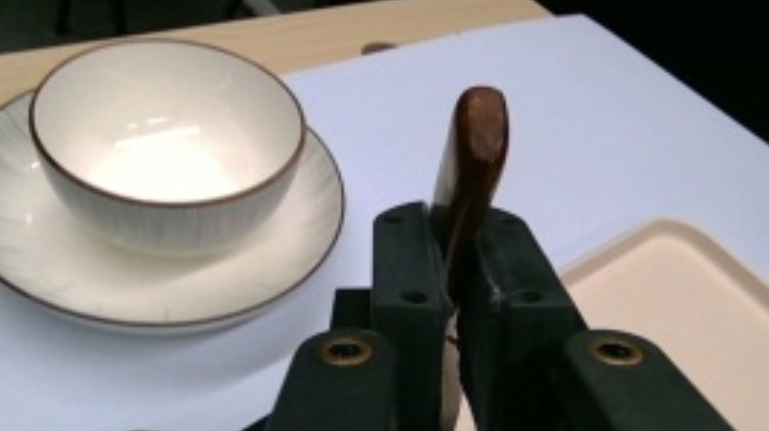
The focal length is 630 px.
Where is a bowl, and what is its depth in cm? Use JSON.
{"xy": [166, 120], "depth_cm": 31.6}
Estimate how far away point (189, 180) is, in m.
0.318
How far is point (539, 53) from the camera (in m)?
0.563
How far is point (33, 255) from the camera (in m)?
0.284
